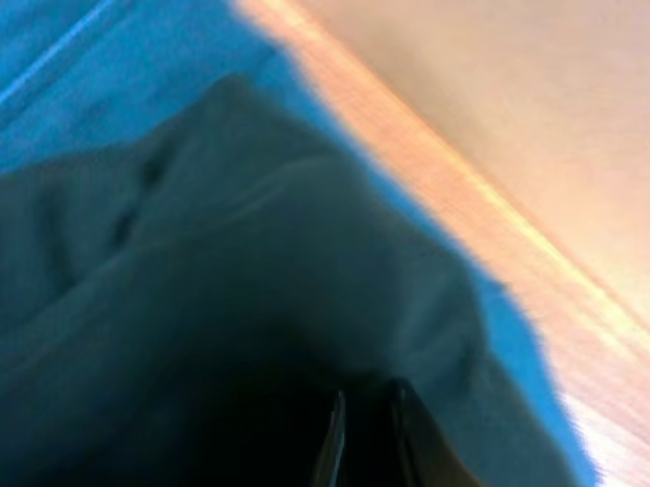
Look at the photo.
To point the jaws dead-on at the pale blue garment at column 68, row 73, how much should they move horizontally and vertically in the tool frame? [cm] Left 10.9 centimeters, up 5.9 centimeters.
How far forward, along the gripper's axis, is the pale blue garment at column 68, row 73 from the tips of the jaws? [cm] Approx. 9.6 centimeters.
